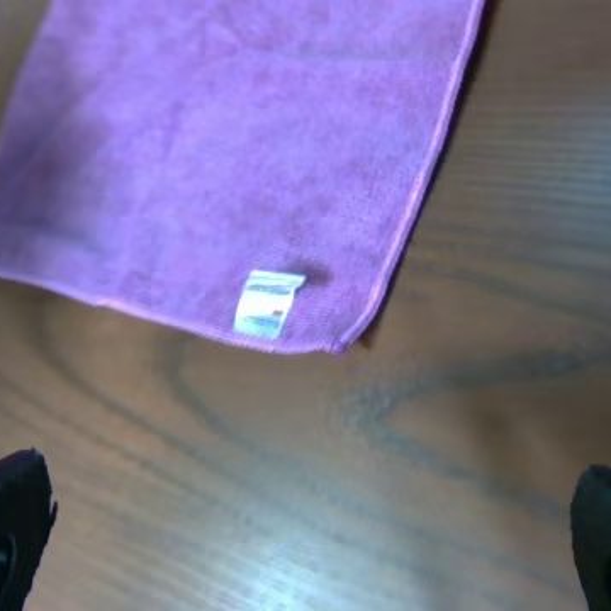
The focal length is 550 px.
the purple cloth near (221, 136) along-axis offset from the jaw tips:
0.205 m
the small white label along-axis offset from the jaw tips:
0.134 m
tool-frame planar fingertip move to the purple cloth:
left 0.044 m, up 0.034 m
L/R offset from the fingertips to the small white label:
left 0.016 m
